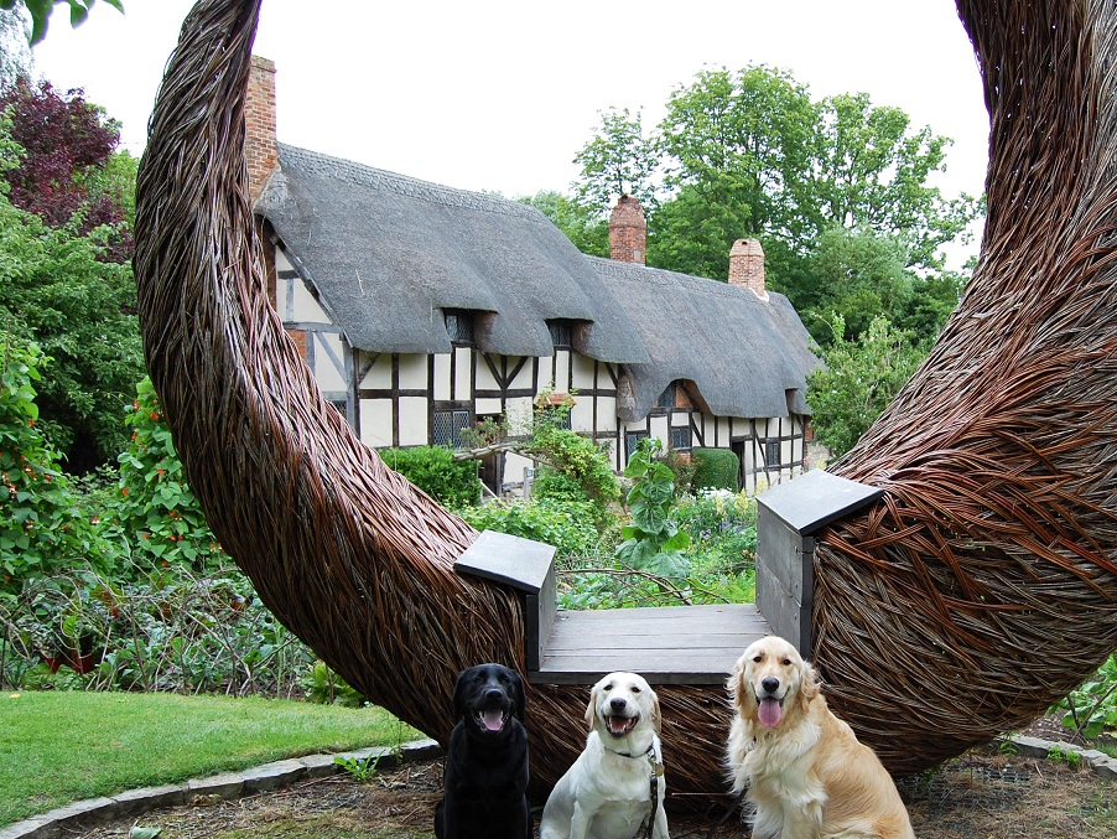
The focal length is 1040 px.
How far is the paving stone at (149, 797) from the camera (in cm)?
401.2
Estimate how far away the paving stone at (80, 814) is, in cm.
383.7
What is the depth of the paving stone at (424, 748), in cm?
468.4
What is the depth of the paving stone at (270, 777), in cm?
430.5
